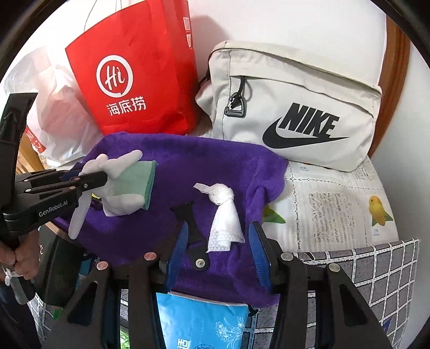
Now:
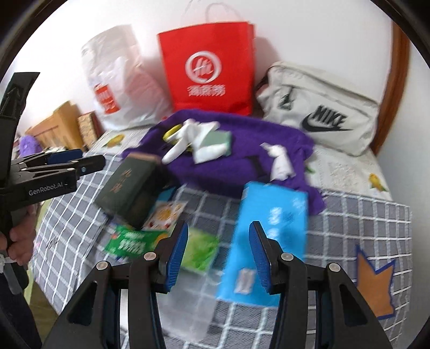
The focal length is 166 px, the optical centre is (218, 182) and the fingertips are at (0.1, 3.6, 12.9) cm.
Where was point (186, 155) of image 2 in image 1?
[98, 209]
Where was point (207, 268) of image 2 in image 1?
out of view
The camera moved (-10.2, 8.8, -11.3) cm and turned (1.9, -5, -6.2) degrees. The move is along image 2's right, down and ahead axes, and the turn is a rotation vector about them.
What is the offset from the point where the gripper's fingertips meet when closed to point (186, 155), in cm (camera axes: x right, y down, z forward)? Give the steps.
Match in image 1: (98, 209)
Lens distortion: too large to triangulate
Estimated depth ≈ 34.6 cm
Right of the camera ≈ -6.8 cm
Down from the camera ≈ -5.9 cm
From the fingertips = (right, down, depth) - fingertips = (-6.8, -5.9, 34.6) - (0.1, 3.6, 12.9) = (-6.9, -9.5, 21.7) cm
Would the fingertips close on that exact spot? no
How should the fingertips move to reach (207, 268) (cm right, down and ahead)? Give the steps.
Match in image 1: out of view, so can't triangulate
Estimated depth ≈ 18.4 cm
Right of the camera ≈ -1.4 cm
Down from the camera ≈ 10.5 cm
From the fingertips = (right, down, depth) - fingertips = (-1.4, 10.5, 18.4) - (0.1, 3.6, 12.9) = (-1.5, 6.9, 5.5) cm
Would the fingertips close on that exact spot? no
